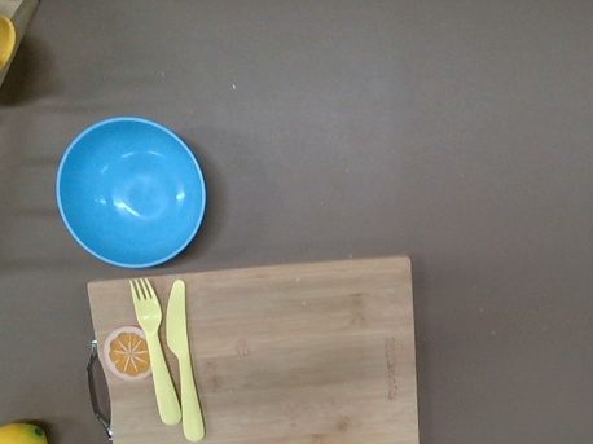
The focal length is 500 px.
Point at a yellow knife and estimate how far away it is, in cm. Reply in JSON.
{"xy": [184, 376], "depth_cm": 52.2}
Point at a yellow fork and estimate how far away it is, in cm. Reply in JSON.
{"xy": [153, 351], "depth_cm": 51.4}
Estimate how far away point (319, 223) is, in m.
0.514
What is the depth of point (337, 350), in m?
0.522
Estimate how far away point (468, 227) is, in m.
0.518
